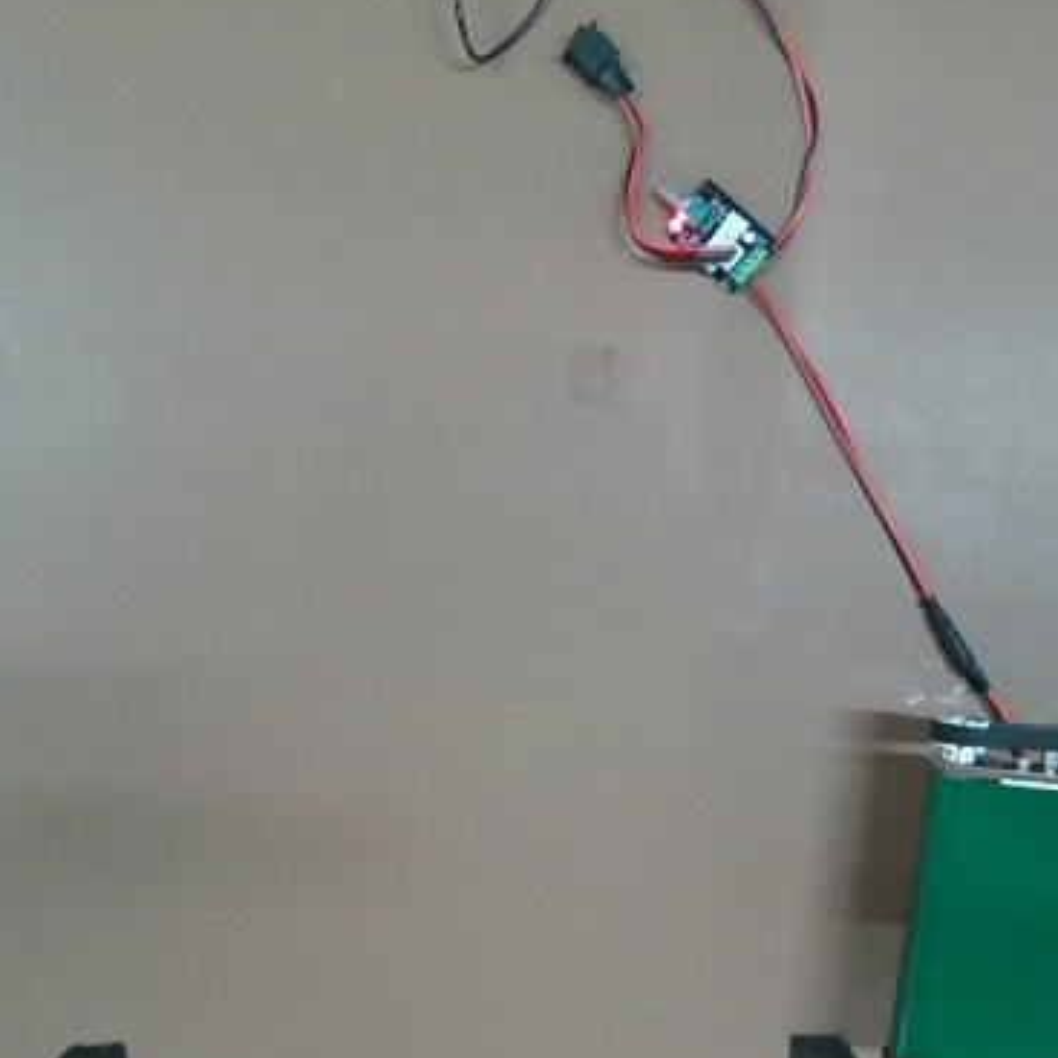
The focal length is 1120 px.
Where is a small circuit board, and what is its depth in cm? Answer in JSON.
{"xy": [710, 220], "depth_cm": 56.5}
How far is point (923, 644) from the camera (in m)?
0.60
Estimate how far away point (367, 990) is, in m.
0.61
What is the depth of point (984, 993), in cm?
54.9
